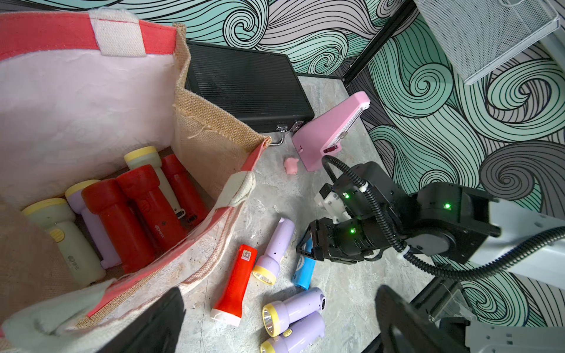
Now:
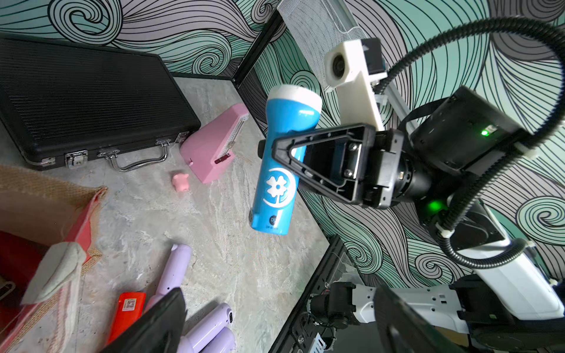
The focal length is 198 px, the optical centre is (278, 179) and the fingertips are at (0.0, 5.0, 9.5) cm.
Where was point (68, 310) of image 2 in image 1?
[232, 228]
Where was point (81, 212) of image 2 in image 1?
[249, 155]
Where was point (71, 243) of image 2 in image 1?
[248, 171]
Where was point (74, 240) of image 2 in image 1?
[251, 170]
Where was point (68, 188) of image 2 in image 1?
[247, 132]
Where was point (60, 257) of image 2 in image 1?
[242, 179]
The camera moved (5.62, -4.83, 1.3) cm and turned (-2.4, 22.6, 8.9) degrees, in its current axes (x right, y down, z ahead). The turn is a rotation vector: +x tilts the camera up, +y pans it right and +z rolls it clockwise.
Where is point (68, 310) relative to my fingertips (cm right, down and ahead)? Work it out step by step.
Same point in image 1: (232, 228)
Lens distortion: small
Corrected for the turn = (232, 228) rotated by (2.4, -22.6, -8.9) degrees = (147, 242)
Disparity in x = 147 - 68 = 79 px
Pixels from centre = 147 - 278 = -131 px
Depth = (focal length * move right - pixels from centre * move ahead) / disparity = (198 * 5.62 - (-131) * 1.3) / 79 = (1112.76 - (-170.3)) / 79 = 1283.06 / 79 = 16.2 cm
Right of the camera ≈ -17.3 cm
Down from the camera ≈ 10.0 cm
Offset = (right, down, depth) - fingertips = (-17.3, 10.0, 16.2) - (0.0, 5.0, 9.5) = (-17.3, 5.0, 6.7) cm
If I closed now, would that point be between the fingertips? no
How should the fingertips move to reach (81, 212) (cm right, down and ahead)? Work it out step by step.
Same point in image 1: (249, 155)
Lens distortion: small
Corrected for the turn = (249, 155) rotated by (2.4, -22.6, -8.9) degrees = (154, 154)
Disparity in x = 154 - 81 = 73 px
Pixels from centre = 154 - 278 = -124 px
Depth = (focal length * move right - pixels from centre * move ahead) / disparity = (198 * 5.62 - (-124) * 1.3) / 73 = (1112.76 - (-161.2)) / 73 = 1273.96 / 73 = 17.5 cm
Right of the camera ≈ -17.4 cm
Down from the camera ≈ 2.6 cm
Offset = (right, down, depth) - fingertips = (-17.4, 2.6, 17.5) - (0.0, 5.0, 9.5) = (-17.4, -2.4, 8.0) cm
If I closed now, would that point be between the fingertips? no
